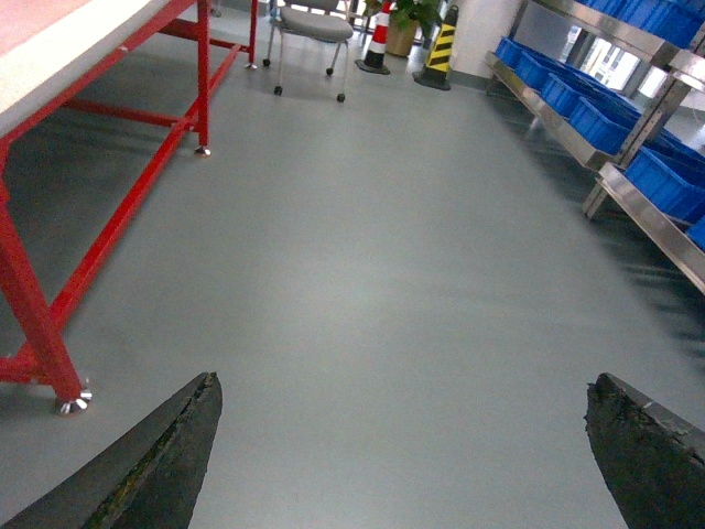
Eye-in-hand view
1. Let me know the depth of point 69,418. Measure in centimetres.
About 109.0 cm.
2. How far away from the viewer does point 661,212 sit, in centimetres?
About 193.1 cm.
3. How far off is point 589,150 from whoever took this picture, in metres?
About 2.445 m.
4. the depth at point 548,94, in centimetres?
About 294.7 cm.
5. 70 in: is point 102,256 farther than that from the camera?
No.
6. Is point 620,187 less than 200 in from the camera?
Yes.
